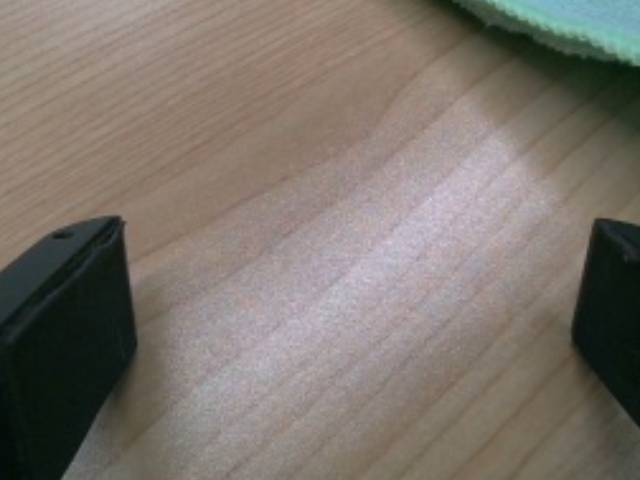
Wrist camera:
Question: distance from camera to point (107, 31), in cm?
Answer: 13.4 centimeters

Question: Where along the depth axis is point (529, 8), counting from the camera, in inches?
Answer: 5.0 inches

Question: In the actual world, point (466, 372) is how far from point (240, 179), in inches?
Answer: 2.3 inches

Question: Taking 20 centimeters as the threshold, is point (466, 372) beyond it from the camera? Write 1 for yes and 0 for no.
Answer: 0

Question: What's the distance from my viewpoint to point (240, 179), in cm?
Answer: 11.6 centimeters

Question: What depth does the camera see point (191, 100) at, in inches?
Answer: 4.9 inches

